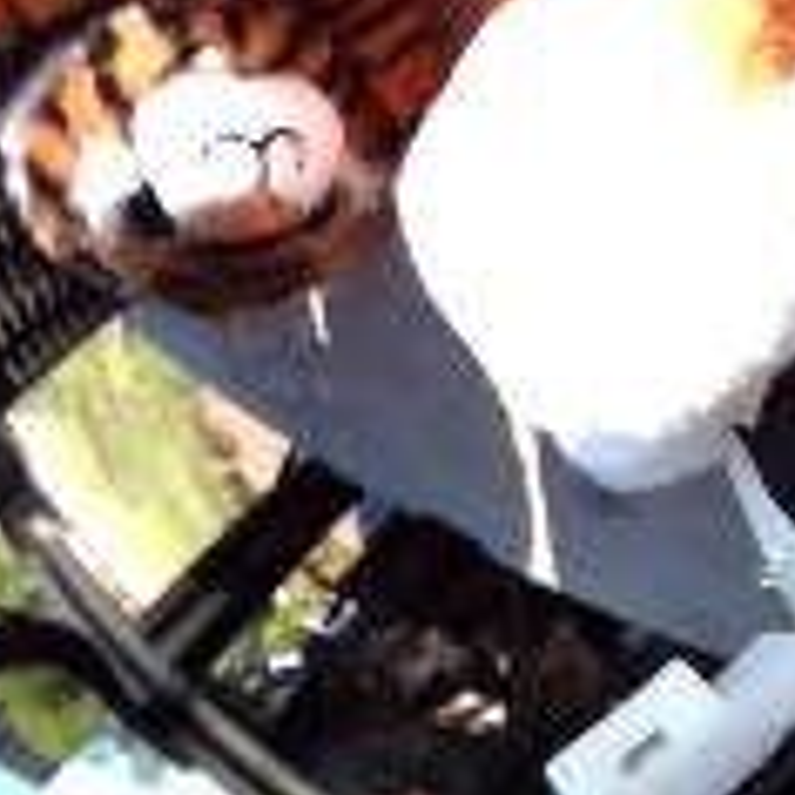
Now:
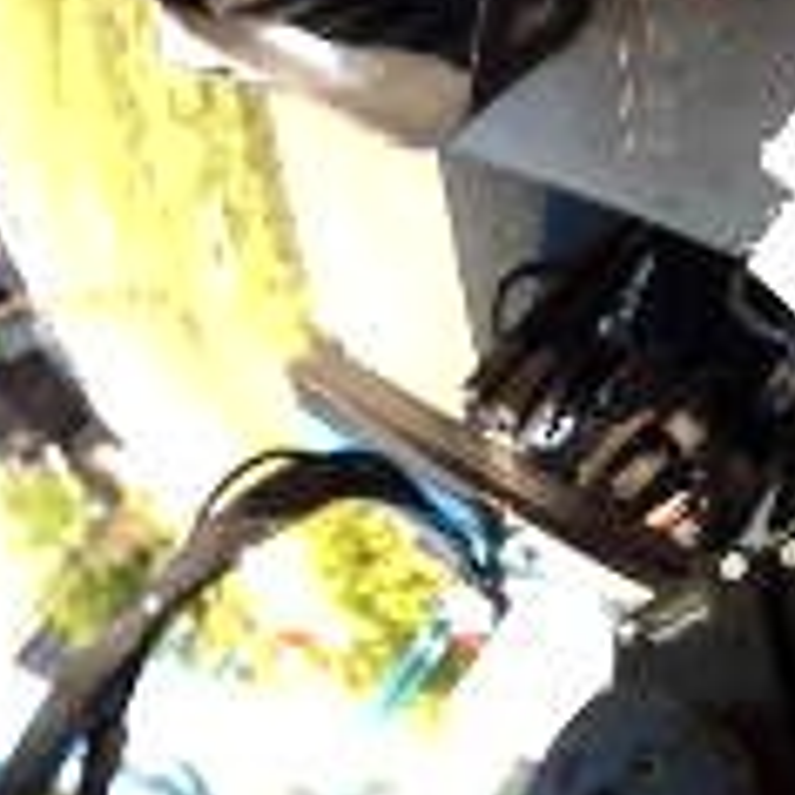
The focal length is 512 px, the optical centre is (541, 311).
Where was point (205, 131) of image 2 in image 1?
hidden
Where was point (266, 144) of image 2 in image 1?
hidden
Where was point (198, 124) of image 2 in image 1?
hidden
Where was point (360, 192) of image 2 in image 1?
hidden
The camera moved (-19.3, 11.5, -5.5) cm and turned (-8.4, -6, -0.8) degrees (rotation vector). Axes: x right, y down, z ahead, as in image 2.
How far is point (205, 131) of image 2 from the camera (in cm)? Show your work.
Same point in image 1: hidden, so can't triangulate
Estimated depth ≈ 157.8 cm
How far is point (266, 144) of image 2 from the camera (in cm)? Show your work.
Same point in image 1: hidden, so can't triangulate
Estimated depth ≈ 149.3 cm
